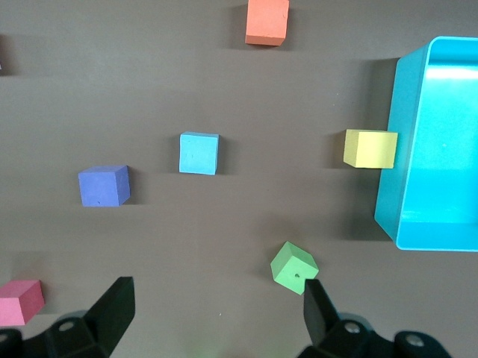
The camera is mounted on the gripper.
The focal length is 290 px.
The resting block at pixel (293, 265) and the light-blue block at pixel (198, 147), which one is more close to the robot fingers? Answer: the light-blue block
